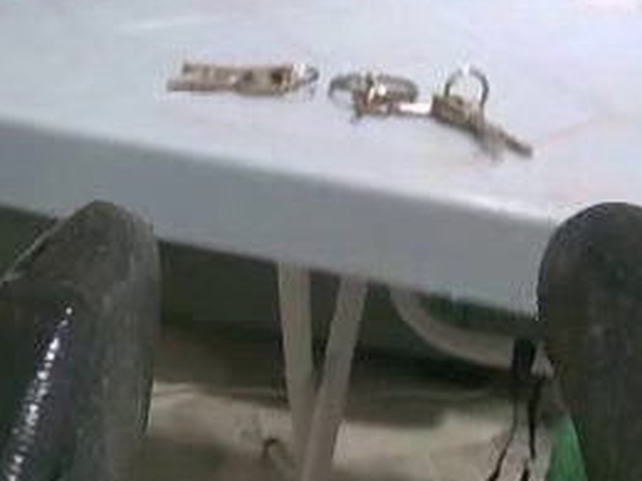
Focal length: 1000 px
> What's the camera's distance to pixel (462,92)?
48.2 centimeters
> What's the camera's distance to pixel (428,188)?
36.5 centimeters
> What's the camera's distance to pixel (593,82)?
51.5 centimeters
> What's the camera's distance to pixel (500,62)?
53.5 centimeters
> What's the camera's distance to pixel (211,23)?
56.0 centimeters
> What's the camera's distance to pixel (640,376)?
8.0 centimeters
